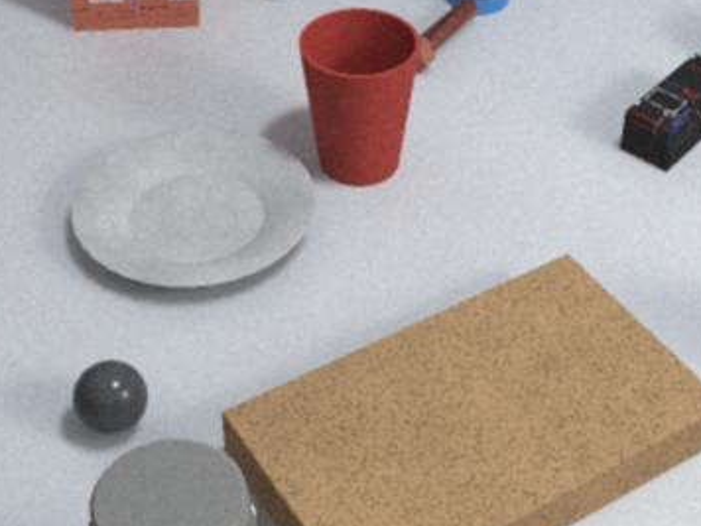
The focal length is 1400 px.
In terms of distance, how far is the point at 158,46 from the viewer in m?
1.026

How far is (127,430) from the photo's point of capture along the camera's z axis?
753 mm

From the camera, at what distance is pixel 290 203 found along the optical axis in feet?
2.890

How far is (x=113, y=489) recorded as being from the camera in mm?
612

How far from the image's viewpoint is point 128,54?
101.8 centimetres

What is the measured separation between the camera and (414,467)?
0.703 metres

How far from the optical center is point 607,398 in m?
0.734

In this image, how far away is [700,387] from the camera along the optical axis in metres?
0.740
